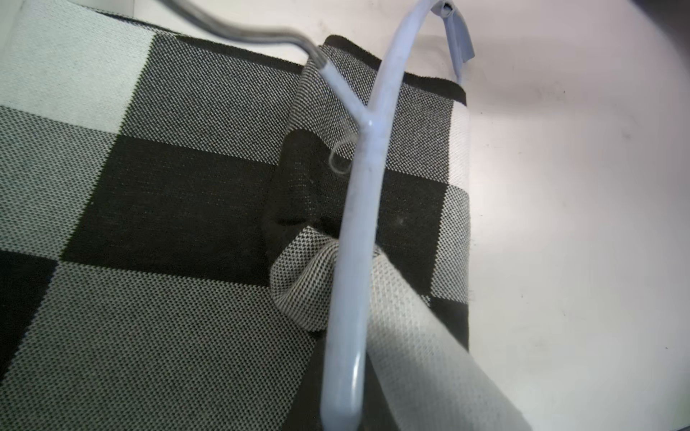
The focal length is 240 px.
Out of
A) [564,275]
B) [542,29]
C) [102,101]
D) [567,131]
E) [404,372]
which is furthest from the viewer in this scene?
[542,29]

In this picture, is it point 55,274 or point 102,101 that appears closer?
point 55,274

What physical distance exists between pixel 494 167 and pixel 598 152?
0.431ft

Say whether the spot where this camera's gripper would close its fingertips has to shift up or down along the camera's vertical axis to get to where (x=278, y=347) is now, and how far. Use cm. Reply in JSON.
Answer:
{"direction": "down", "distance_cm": 2.0}

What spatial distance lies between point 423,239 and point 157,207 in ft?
0.51

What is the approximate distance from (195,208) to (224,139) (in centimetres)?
4.4

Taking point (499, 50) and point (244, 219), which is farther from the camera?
point (499, 50)

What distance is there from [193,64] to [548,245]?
0.30m

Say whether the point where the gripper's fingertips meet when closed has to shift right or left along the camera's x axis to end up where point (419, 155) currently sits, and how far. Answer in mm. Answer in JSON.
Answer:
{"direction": "right", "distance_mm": 52}

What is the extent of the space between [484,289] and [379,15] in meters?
0.25

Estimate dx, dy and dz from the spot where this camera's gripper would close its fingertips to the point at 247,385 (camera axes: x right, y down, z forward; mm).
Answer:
(-50, 36, 34)

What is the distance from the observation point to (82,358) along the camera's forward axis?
119mm

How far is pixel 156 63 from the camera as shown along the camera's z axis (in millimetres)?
160

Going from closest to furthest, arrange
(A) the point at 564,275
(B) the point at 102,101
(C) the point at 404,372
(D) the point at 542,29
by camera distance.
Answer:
(C) the point at 404,372 → (B) the point at 102,101 → (A) the point at 564,275 → (D) the point at 542,29

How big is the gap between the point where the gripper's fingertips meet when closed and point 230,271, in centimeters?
7.9

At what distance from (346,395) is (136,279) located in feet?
0.43

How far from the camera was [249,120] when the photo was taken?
16.0 cm

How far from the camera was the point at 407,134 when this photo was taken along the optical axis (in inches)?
6.29

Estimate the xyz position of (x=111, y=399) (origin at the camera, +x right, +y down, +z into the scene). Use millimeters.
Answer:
(-112, 86, 118)

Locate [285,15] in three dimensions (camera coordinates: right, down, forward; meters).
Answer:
(-0.048, -0.159, 0.208)

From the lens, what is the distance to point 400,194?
0.484ft

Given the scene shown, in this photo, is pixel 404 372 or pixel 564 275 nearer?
pixel 404 372

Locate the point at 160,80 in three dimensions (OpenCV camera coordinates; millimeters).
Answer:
(-117, -81, 157)

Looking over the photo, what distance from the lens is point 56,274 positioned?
125 mm

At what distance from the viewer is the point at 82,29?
0.16 m

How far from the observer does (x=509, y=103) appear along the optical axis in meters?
0.24

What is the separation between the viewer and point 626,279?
0.21 m
